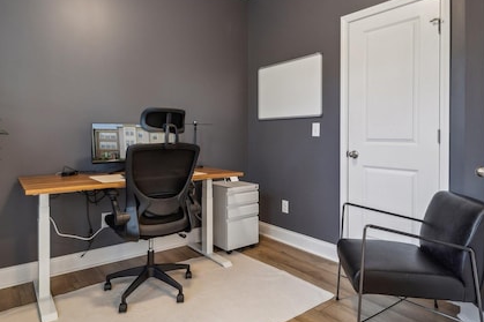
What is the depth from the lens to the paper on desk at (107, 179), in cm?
223.0
